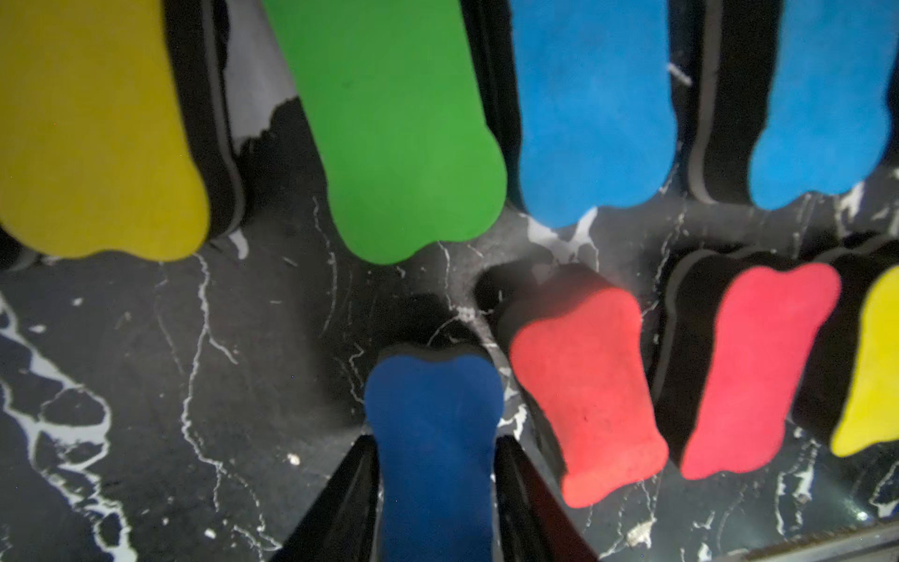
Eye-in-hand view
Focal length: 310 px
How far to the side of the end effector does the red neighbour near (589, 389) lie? Right: 43 mm.
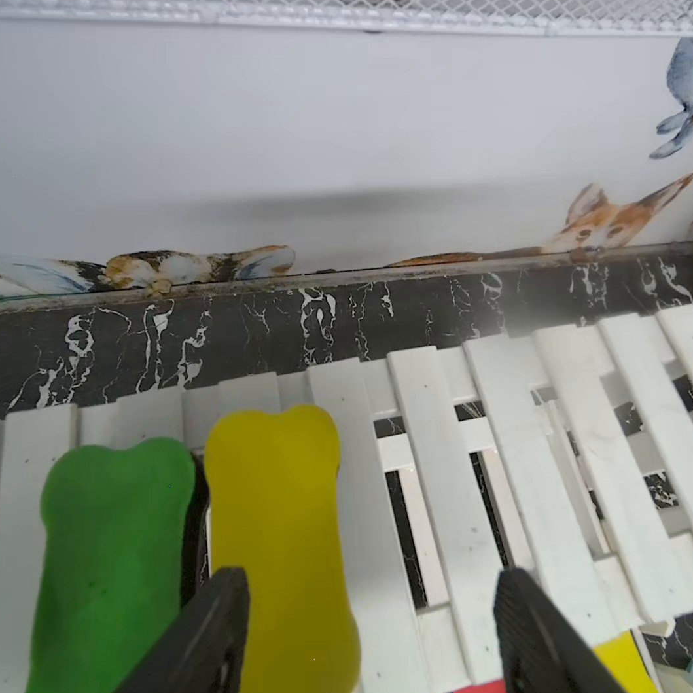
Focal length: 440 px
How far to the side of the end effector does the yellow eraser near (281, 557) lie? Left: 24 mm.
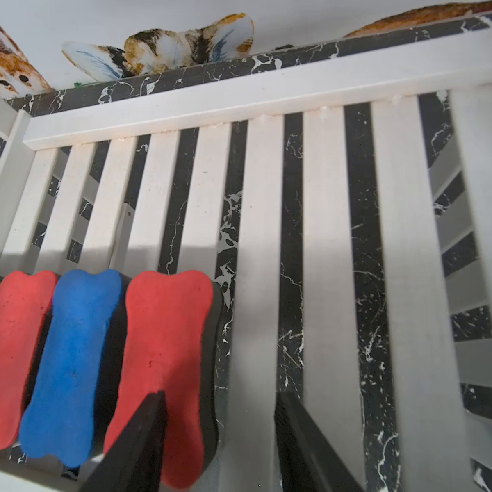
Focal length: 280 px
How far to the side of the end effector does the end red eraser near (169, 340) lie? Left: 20 mm.
